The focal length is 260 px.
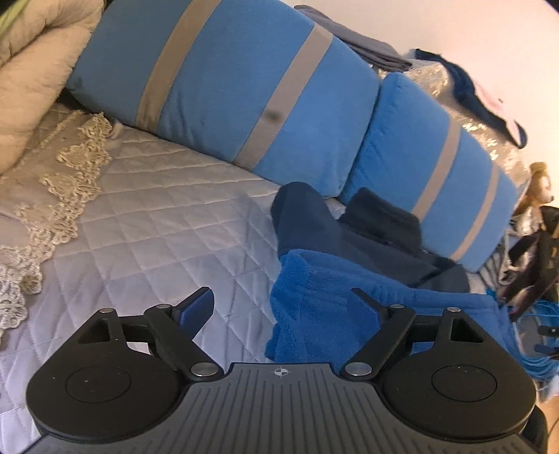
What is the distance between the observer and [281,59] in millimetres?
374

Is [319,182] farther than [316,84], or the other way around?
[319,182]

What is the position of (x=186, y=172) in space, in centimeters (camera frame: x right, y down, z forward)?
(-15.7, -10.1, 40.0)

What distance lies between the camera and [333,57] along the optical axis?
40.0 cm

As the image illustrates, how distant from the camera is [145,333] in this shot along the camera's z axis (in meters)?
0.089

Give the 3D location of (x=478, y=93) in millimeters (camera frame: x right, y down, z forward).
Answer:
(539, -384, 469)

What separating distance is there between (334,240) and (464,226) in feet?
1.650

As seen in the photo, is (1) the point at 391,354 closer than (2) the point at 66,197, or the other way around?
(1) the point at 391,354

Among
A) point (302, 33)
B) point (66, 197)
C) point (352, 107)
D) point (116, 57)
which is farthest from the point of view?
point (352, 107)

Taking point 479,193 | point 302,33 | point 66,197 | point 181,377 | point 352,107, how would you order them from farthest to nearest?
point 479,193
point 352,107
point 302,33
point 66,197
point 181,377

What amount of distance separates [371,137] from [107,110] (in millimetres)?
522

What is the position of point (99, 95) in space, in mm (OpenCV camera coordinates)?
(-313, -238, 314)

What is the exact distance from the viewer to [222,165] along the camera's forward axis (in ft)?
1.514

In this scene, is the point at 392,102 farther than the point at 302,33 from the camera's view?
Yes

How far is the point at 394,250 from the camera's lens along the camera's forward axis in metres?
0.452

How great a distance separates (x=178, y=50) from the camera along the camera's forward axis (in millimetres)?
318

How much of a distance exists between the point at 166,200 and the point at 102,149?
15.1cm

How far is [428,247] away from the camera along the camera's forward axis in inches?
23.82

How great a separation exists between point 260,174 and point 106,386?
469mm

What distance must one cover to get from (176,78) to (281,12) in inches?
8.93

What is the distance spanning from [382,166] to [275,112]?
25.3 cm

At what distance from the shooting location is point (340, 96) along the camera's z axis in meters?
0.436

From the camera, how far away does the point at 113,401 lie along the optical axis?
0.043 meters
